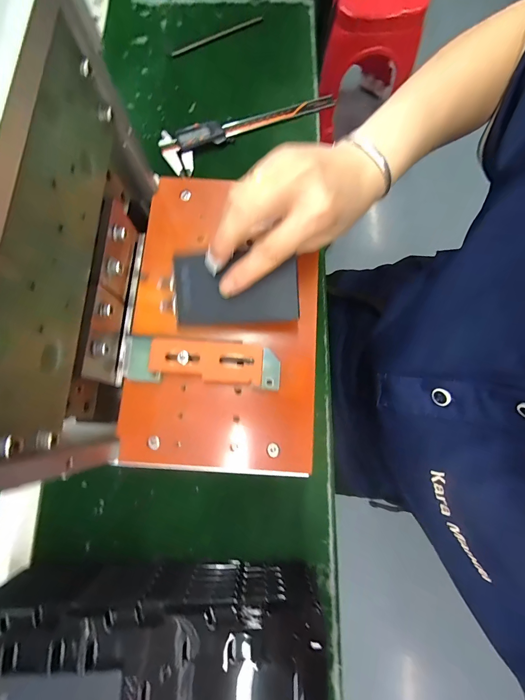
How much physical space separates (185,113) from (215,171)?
105 mm

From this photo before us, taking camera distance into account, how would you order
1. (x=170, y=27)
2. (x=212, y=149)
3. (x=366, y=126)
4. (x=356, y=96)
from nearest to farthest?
(x=366, y=126)
(x=212, y=149)
(x=170, y=27)
(x=356, y=96)

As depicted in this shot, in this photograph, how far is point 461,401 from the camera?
195 millimetres

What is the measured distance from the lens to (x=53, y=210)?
0.149m

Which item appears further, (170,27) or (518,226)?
(170,27)

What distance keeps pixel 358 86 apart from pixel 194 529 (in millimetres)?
1667

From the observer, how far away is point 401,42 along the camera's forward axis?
0.920m

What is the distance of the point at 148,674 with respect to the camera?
22.9cm

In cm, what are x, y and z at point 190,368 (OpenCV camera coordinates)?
(-5.1, 1.3, 21.8)

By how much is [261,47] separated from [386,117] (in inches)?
11.67

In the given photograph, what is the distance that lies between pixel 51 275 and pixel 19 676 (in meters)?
0.292

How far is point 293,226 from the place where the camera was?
7.54 inches

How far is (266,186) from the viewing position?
0.187 meters

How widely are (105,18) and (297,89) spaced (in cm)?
28.9

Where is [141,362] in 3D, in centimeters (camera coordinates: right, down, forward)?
(-8.7, 0.9, 22.2)

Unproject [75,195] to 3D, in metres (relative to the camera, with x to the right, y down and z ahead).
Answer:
(-0.100, -0.082, 0.165)

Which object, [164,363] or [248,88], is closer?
[164,363]

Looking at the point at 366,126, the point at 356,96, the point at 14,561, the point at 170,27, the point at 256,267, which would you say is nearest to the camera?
the point at 256,267

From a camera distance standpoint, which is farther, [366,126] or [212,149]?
[212,149]

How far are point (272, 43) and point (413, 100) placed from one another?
0.995 ft

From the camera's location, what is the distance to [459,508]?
0.191 meters

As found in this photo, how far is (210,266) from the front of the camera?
0.216m

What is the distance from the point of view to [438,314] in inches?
9.15
